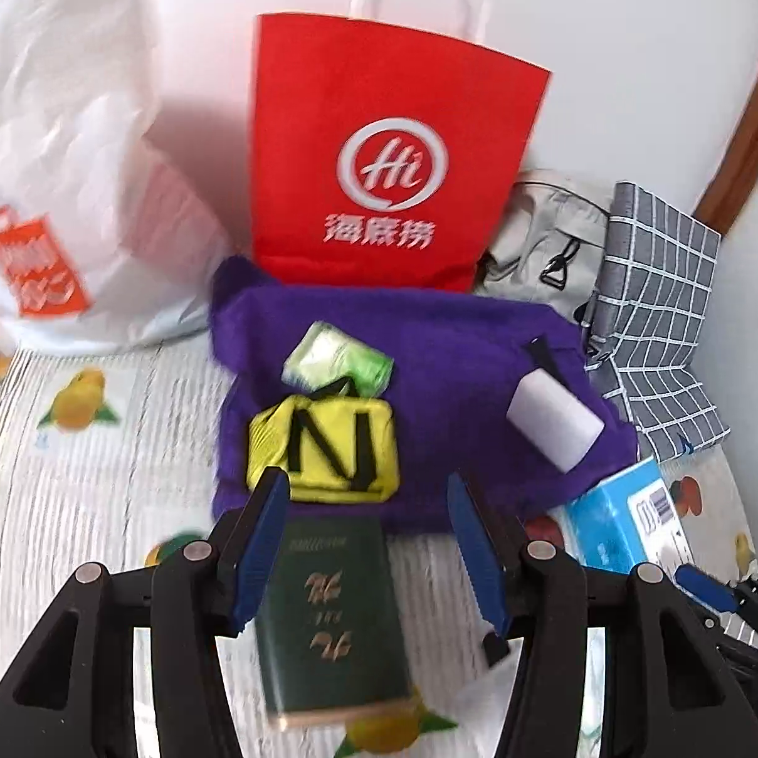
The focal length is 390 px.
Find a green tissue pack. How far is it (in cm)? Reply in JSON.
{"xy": [337, 363], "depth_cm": 31.1}
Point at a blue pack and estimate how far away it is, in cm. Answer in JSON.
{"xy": [626, 519], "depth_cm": 23.6}
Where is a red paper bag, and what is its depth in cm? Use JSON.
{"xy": [388, 169], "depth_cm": 27.7}
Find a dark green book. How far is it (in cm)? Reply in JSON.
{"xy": [334, 619], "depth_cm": 17.1}
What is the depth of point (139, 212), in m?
0.204
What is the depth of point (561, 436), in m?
0.287
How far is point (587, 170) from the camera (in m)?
0.410
